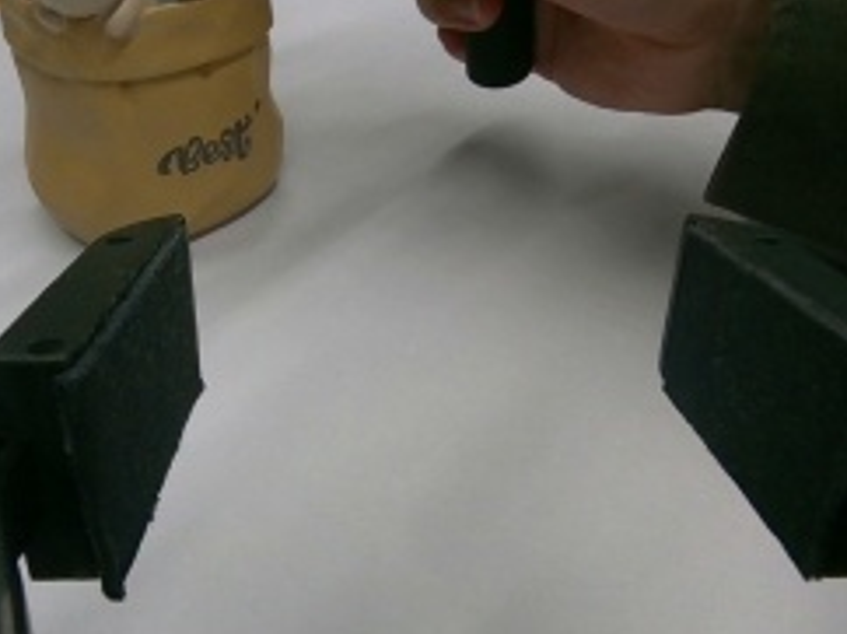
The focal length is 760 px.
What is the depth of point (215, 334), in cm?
22.3
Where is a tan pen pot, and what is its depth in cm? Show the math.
Position in the image: (152, 113)
Edges: (24, 111), (269, 67)
Apparent span = √((269 - 24)² + (111 - 67)²) = 249 px
Actual span ≈ 7.4 cm
Depth = focal length · actual span / apparent span = 760 · 7.4 / 249 = 22.6 cm
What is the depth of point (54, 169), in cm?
23.1
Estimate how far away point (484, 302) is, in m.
0.235
